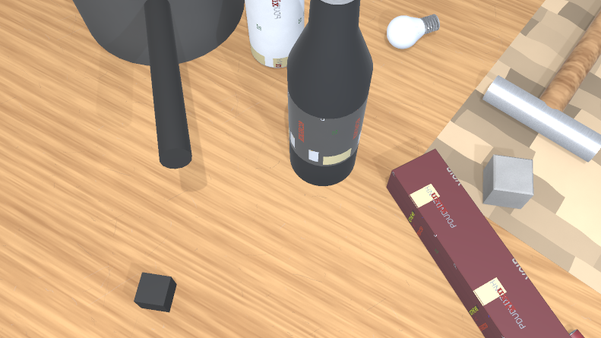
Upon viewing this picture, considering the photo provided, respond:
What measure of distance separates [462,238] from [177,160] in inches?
8.95

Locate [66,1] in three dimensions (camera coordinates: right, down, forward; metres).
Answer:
(-0.242, -0.173, 0.600)

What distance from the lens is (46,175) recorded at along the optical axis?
1.679 ft

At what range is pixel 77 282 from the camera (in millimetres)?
469

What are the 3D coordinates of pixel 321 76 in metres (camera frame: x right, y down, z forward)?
(0.014, -0.060, 0.371)

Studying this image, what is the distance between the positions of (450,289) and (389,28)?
25.6 centimetres

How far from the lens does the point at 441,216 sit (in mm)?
456

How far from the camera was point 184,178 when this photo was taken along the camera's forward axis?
1.676ft

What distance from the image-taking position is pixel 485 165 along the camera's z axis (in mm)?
517

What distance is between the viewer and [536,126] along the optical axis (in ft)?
1.697

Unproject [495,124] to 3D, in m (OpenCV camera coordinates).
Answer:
(0.184, -0.042, 0.536)

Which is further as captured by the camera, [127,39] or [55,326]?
[127,39]

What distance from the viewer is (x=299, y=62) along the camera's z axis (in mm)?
377

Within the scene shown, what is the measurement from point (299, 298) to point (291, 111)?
6.00 inches

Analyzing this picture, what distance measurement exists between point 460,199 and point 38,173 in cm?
36.7

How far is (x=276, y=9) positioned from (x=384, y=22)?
0.494 feet

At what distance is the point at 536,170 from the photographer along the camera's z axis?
0.514 meters

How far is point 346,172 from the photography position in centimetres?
50.0

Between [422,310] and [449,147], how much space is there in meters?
0.154
